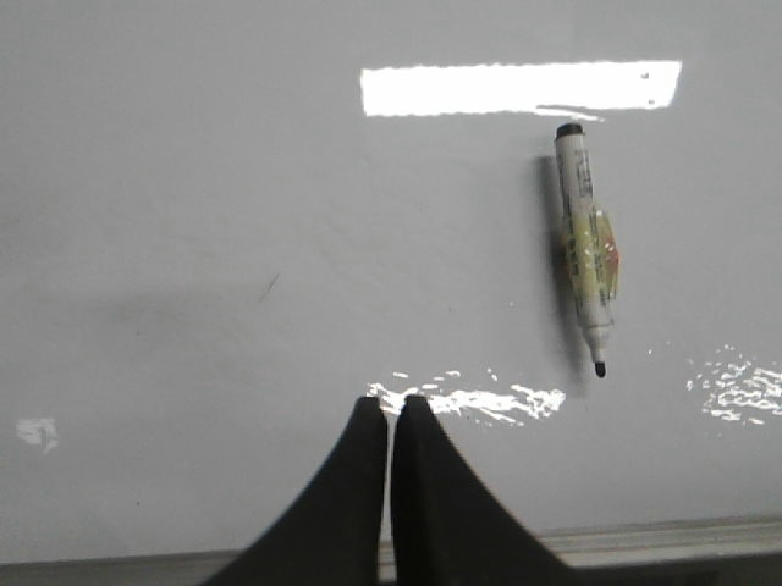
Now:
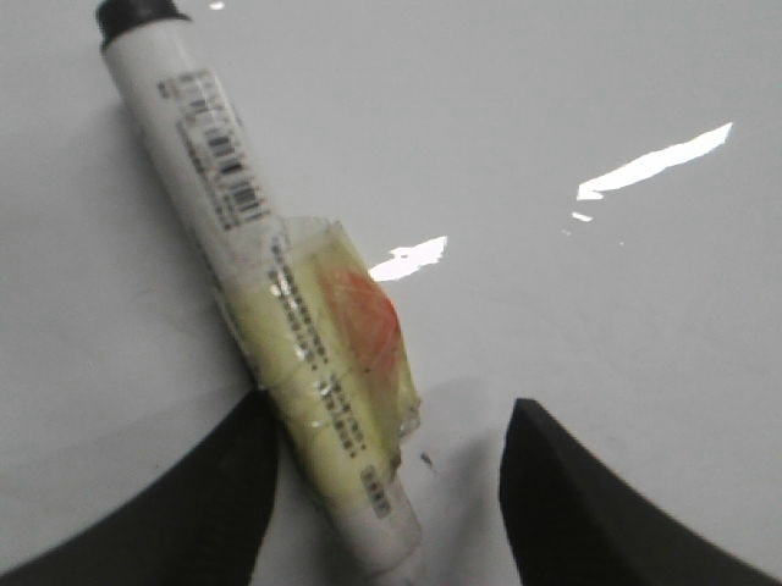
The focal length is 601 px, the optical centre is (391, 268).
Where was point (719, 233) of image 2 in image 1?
[764, 273]
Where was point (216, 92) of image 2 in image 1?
[588, 157]
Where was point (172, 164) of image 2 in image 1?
[569, 174]
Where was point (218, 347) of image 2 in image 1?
[546, 247]
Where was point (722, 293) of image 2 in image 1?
[760, 299]
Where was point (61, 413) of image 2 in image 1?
[492, 250]
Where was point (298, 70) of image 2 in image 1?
[601, 161]
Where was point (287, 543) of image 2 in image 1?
[551, 327]
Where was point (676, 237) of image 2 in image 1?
[743, 268]
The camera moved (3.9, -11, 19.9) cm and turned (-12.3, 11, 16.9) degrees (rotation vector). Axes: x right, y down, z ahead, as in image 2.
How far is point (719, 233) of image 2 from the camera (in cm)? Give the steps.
In image 1: (764, 273)
Lens distortion: small
Without the rotation = (764, 273) rotated by (12.3, -11, -16.9) degrees = (600, 61)
Shift in y = 61 − 233 = -172 px
Pixels from centre = 61 − 268 = -207 px
Depth = (focal length × move down − pixels from centre × move ahead) ÷ shift = (601 × (-11) − (-207) × 19.9) ÷ (-172) = (-6611 − (-4119.3)) ÷ (-172) = -2491.7 ÷ (-172) = 14.5 cm
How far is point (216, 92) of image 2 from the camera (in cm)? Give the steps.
In image 1: (588, 157)
Lens distortion: small
Without the rotation = (588, 157) rotated by (12.3, -11, -16.9) degrees = (416, -14)
Shift in x = 416 − 216 = 200 px
Pixels from centre = 416 − 391 = 25 px
Depth = (focal length × move right − pixels from centre × move ahead) ÷ shift = (601 × 3.9 − 25 × 19.9) ÷ 200 = (2343.9 − 497.5) ÷ 200 = 1846.4 ÷ 200 = 9.2 cm
